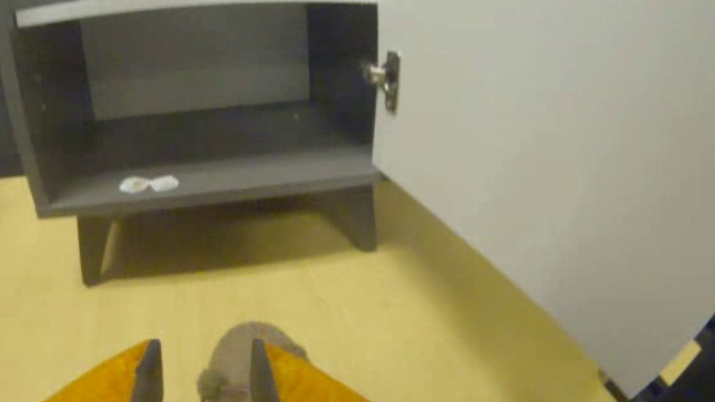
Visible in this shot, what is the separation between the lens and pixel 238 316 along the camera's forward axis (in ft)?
1.297

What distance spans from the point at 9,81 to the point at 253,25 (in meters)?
0.404

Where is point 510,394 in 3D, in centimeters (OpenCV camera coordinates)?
(15.9, 19.9, 33.5)

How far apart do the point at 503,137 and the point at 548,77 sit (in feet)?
0.197

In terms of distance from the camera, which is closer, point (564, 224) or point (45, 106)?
point (564, 224)

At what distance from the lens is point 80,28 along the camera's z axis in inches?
17.64

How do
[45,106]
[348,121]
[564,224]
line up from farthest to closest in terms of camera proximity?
[348,121] → [45,106] → [564,224]

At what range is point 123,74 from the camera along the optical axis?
1.706 feet

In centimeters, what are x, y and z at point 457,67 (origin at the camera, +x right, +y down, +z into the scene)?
(8.0, -10.7, 29.2)

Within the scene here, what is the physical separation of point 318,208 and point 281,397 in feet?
1.626

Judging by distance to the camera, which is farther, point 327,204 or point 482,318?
point 327,204

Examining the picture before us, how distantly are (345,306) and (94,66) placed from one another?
50.7 centimetres

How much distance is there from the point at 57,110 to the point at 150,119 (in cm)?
20.6

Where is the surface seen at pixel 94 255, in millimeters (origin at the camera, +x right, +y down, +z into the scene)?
(-286, 75, 399)

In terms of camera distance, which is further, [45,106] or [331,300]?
[331,300]

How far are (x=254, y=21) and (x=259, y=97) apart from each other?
0.138 m

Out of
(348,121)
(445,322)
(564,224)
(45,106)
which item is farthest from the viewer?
(348,121)

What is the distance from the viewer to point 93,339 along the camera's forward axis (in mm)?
329

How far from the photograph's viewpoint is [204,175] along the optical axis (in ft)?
1.307

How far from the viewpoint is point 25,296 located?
1.152 feet

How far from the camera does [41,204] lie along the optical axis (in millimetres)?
302

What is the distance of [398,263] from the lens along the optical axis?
0.500 metres

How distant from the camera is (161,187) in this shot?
36.7 centimetres
